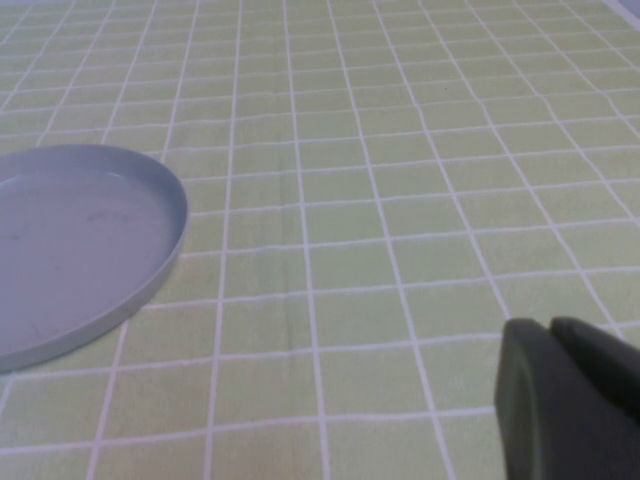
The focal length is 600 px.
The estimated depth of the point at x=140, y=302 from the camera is 326 millimetres.
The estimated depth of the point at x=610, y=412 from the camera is 81 millimetres.
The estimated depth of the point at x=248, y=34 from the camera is 585 millimetres.
